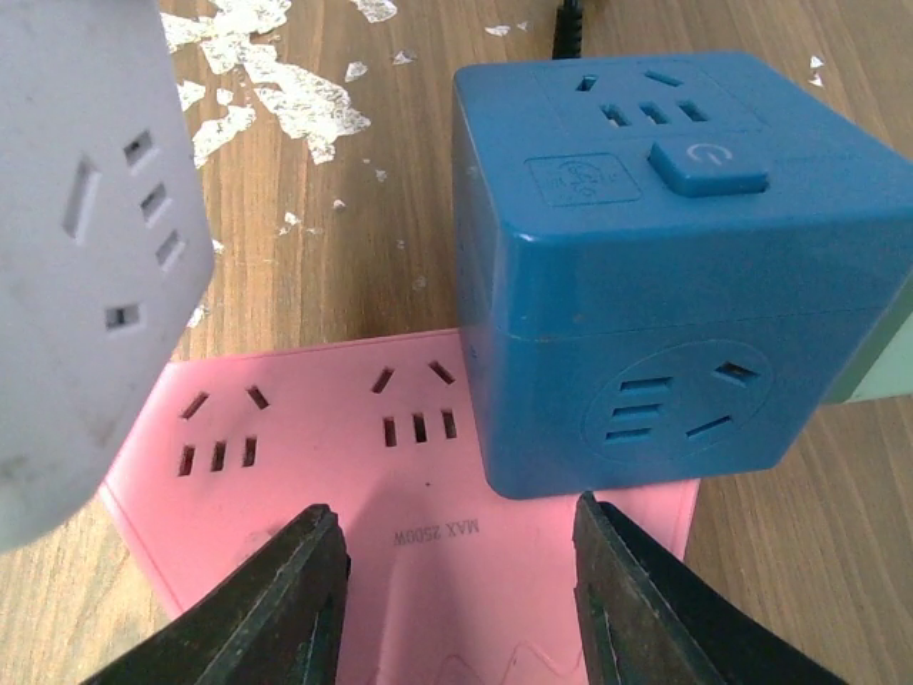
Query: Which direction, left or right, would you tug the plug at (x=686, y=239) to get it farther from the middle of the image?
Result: Right
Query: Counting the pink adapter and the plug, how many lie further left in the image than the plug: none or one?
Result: One
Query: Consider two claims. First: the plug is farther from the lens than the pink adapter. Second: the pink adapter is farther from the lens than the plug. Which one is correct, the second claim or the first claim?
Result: The second claim
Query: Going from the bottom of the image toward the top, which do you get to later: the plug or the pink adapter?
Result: The plug
